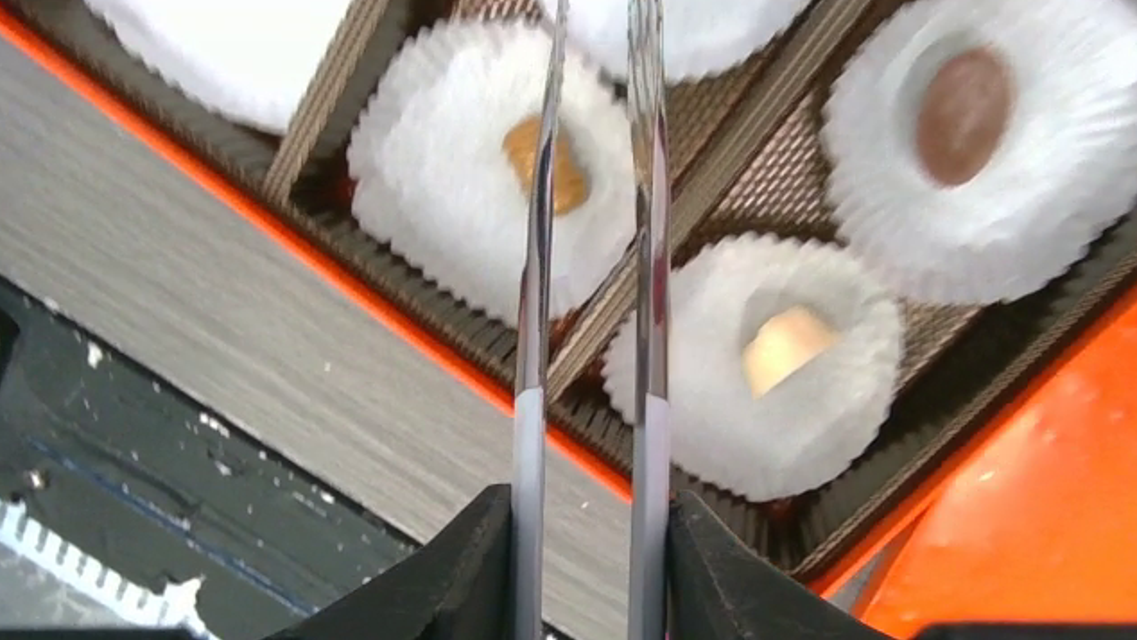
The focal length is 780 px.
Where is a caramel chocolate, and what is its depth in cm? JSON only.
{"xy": [967, 97], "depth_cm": 21.6}
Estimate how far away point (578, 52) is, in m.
0.235
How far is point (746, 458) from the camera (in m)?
0.273
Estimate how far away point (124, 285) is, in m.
0.308
